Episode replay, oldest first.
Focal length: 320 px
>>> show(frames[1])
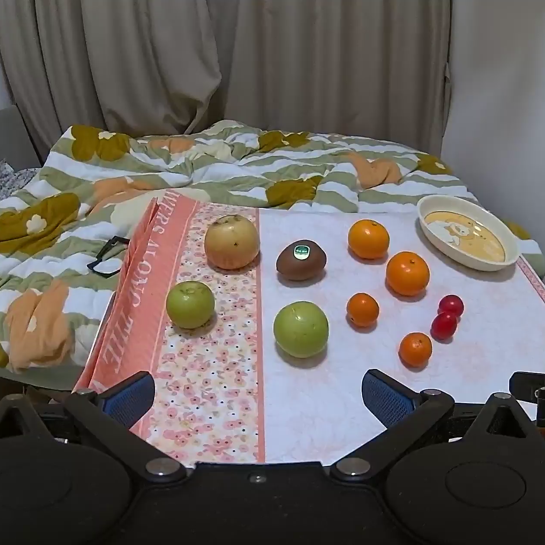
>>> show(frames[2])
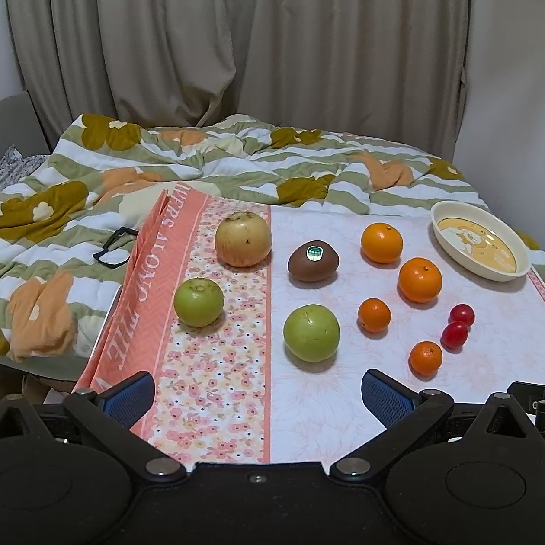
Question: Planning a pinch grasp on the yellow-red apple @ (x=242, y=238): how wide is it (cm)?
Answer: ~7.2cm.

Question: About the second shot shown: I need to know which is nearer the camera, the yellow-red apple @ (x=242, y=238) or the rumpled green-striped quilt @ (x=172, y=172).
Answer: The yellow-red apple.

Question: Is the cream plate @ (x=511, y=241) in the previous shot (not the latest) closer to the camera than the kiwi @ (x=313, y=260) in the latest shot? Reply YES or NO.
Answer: NO.

